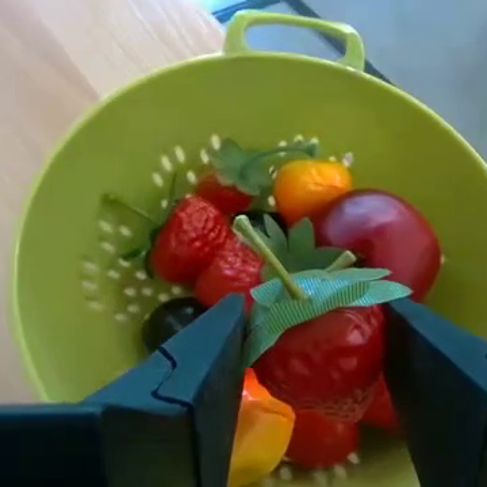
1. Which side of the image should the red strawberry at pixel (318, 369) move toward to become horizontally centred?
Left
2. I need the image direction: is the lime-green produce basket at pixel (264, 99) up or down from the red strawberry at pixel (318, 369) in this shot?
Up
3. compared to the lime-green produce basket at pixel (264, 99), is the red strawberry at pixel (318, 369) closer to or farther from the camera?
Closer
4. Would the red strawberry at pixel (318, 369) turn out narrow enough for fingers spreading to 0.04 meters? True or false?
True
